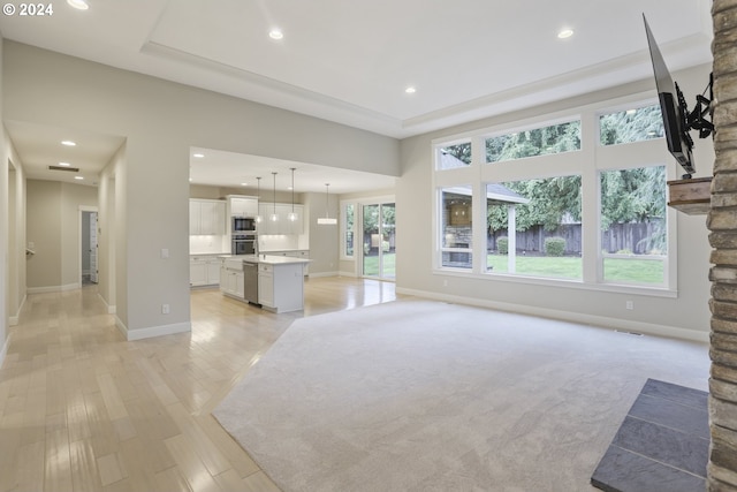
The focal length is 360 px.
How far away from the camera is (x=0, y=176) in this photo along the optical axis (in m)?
3.65

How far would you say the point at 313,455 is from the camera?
7.07 ft

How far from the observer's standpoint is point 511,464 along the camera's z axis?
2.07 metres

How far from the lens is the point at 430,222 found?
734 centimetres

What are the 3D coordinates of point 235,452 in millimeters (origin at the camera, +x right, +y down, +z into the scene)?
(-806, 1248, 2207)

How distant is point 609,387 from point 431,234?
4522 millimetres

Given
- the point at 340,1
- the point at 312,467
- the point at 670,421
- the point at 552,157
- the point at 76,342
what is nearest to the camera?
the point at 312,467

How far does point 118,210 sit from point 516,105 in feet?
20.1

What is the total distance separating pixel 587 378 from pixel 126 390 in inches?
160

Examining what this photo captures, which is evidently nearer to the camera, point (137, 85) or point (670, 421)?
point (670, 421)

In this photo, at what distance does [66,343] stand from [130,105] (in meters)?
3.00

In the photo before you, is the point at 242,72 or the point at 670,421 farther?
the point at 242,72

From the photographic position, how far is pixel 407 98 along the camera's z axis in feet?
19.0

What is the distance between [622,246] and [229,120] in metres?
5.89

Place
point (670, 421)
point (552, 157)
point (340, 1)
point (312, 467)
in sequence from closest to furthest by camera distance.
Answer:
point (312, 467), point (670, 421), point (340, 1), point (552, 157)

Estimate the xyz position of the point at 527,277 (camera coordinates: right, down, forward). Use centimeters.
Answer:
(267, 52, 611)

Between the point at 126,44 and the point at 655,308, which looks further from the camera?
the point at 655,308

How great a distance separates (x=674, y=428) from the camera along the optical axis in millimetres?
2422

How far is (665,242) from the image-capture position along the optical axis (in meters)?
4.80

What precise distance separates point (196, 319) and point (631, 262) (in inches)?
253

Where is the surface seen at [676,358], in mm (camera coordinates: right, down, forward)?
(3229, 1183, 3820)

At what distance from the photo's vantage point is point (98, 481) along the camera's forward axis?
6.40ft

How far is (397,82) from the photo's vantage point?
512 centimetres
